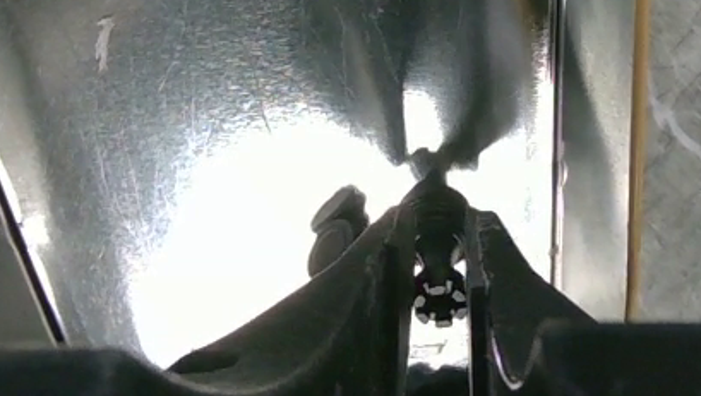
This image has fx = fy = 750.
How far is pixel (x=513, y=24) from where the picture was taken? I need it in mm. Use a full sentence.
The camera sees pixel (x=513, y=24) at a depth of 142 mm.

Could you work out the distance between pixel (x=513, y=24) and pixel (x=515, y=129)? I need it in mm. Use a full sentence.
The distance separating pixel (x=513, y=24) and pixel (x=515, y=129) is roughly 24 mm.

Depth estimate for pixel (x=29, y=103), please. I need it in mm. Use a full sentence.
In camera coordinates, pixel (x=29, y=103) has a depth of 153 mm.

Distance of pixel (x=5, y=192) from the lens? I need it in mm. Use a full sentence.
Measured from the camera, pixel (x=5, y=192) is 164 mm away.

So how far away from us is pixel (x=602, y=391) in this picture? I need it in mm. Use a full sentence.
From the viewpoint of this photo, pixel (x=602, y=391) is 32 mm away.

Is pixel (x=257, y=66) nearer than 300 mm to the camera or not?
yes

